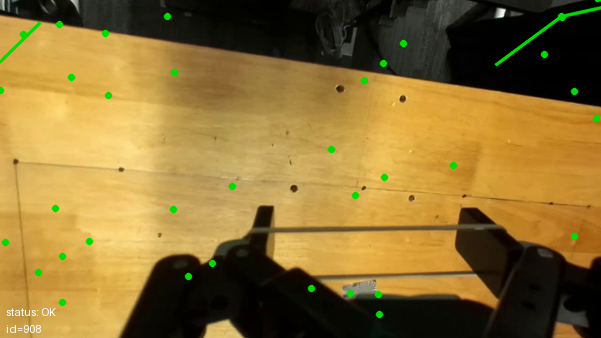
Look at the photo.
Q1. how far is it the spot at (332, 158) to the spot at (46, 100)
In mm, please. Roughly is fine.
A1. 313

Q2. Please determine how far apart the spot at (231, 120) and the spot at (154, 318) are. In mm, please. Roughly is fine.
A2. 322

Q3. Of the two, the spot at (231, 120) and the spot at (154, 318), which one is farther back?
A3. spot at (231, 120)

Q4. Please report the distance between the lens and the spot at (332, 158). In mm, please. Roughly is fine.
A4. 423

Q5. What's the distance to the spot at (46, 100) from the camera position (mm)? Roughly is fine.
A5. 354

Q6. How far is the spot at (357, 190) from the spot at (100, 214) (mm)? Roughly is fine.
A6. 304

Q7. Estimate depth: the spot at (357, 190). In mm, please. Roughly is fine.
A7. 440

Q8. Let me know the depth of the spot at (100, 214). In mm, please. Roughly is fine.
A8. 390

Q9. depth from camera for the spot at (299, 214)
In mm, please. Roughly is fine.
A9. 433

